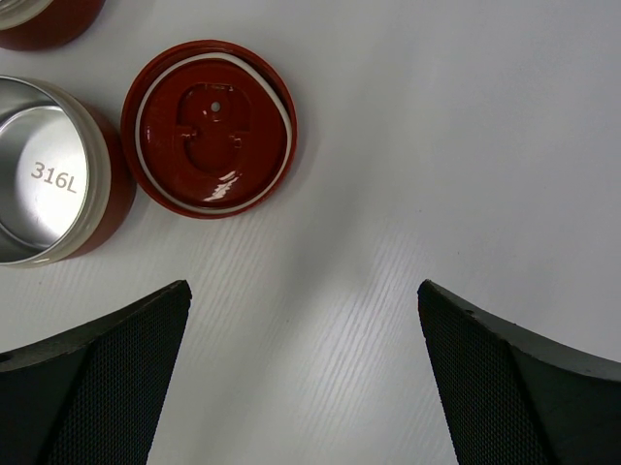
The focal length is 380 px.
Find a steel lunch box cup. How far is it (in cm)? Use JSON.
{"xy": [68, 186], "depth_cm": 26.1}
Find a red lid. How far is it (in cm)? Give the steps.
Location: (210, 125)
Opposite edges: (209, 41), (209, 217)
Size in the image = 217 − 41 = 176 px
Real size ≈ 11.6 cm
Distance from the camera = focal length × real size / size in the image = 380 × 11.6 / 176 = 25.0 cm
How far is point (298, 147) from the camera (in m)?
0.267
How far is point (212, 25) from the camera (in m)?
0.264
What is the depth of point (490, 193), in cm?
26.7
